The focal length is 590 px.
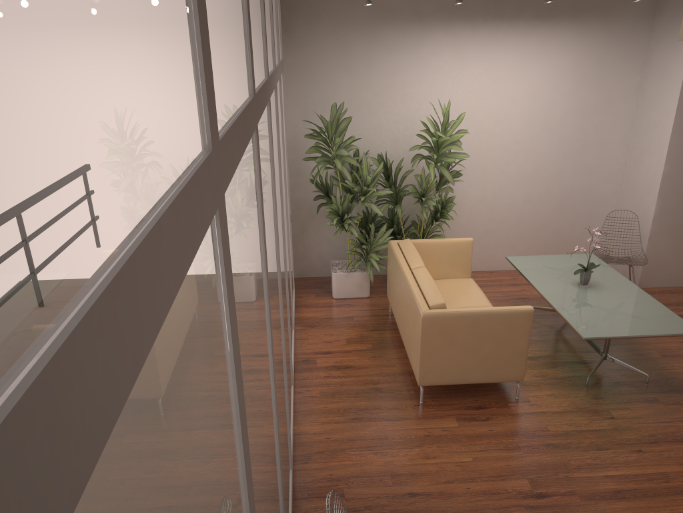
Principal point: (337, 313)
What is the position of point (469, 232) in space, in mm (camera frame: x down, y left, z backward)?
(-988, -1601, -7135)

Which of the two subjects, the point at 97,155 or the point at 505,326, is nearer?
the point at 97,155

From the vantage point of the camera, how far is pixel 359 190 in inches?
234

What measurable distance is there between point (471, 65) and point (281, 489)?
536 centimetres

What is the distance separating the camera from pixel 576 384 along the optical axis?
494 centimetres

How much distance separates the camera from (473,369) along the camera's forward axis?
460 cm

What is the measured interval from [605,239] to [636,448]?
3142 millimetres

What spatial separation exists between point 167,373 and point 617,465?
4.07m

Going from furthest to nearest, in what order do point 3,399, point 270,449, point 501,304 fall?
point 501,304, point 270,449, point 3,399

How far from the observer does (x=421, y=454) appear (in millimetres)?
4144

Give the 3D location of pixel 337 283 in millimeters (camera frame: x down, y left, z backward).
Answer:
(-336, 0, -6557)

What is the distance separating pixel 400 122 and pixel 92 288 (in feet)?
21.4

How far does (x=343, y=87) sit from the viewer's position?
6355 mm

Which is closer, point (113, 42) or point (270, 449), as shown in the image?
point (113, 42)

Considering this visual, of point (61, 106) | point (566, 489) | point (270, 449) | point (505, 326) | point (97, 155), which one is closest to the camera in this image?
point (61, 106)

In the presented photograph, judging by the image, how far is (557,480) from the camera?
3880 mm

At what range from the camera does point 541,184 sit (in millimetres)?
6939

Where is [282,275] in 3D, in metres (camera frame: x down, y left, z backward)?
(-0.24, 0.35, -3.72)

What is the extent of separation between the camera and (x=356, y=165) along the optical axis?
19.4 feet

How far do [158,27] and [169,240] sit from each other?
246 mm

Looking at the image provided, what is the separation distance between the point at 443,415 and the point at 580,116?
4.13m

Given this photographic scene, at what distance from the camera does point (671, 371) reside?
510 cm

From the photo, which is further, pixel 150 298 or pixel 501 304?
pixel 501 304
